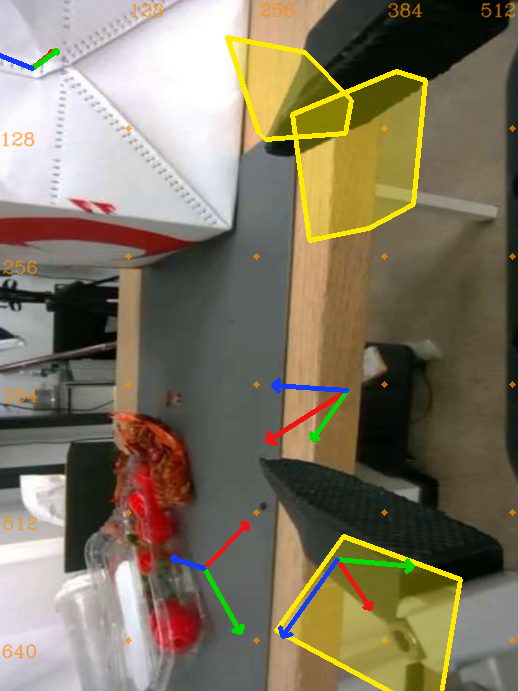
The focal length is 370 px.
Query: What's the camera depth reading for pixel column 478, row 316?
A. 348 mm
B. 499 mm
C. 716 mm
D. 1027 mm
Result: D. 1027 mm
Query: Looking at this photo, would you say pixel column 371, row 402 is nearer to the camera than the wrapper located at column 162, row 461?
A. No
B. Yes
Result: A. No
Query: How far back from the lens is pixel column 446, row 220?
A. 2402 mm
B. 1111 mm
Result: B. 1111 mm
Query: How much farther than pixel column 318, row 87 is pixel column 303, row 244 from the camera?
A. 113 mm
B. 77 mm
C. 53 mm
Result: A. 113 mm
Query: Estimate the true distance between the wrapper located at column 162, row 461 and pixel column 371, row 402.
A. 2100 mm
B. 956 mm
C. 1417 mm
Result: B. 956 mm
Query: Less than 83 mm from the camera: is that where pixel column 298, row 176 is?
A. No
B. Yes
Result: A. No
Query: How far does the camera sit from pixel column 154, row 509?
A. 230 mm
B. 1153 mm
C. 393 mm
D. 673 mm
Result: C. 393 mm
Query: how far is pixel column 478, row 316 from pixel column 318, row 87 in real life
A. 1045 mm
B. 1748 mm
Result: A. 1045 mm
